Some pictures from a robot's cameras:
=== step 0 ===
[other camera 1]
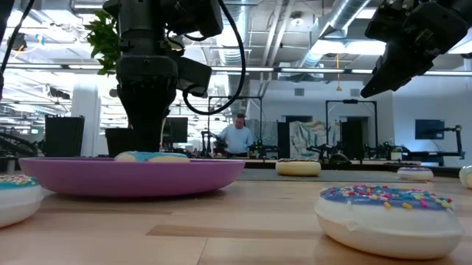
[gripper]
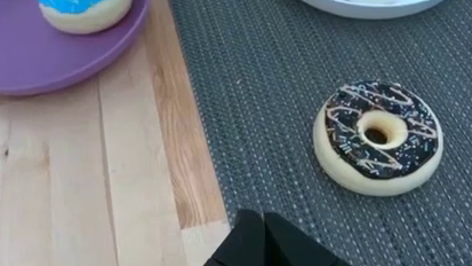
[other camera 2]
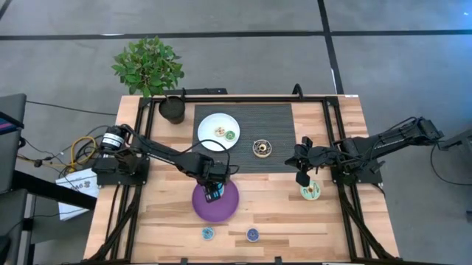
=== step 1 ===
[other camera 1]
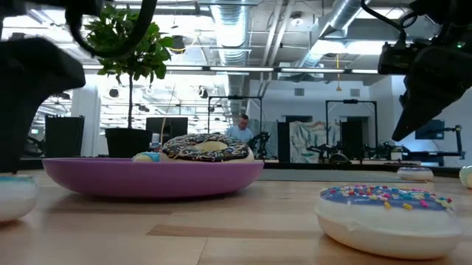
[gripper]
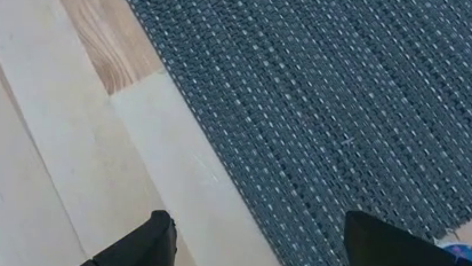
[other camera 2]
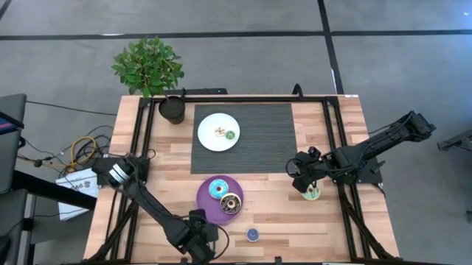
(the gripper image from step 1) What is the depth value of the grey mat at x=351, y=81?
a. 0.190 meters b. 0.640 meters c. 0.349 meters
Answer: a
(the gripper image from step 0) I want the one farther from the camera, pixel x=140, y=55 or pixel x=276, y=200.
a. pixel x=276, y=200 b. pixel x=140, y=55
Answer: b
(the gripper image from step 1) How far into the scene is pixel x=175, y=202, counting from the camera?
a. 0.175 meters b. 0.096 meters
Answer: a
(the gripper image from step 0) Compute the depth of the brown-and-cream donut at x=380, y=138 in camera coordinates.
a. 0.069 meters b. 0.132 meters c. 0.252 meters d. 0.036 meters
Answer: c
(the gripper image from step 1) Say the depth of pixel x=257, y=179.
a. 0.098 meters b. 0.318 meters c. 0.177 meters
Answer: c
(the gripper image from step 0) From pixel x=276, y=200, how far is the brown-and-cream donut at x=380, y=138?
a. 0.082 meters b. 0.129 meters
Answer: a
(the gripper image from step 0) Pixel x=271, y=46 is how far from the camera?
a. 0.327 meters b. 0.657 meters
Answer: a
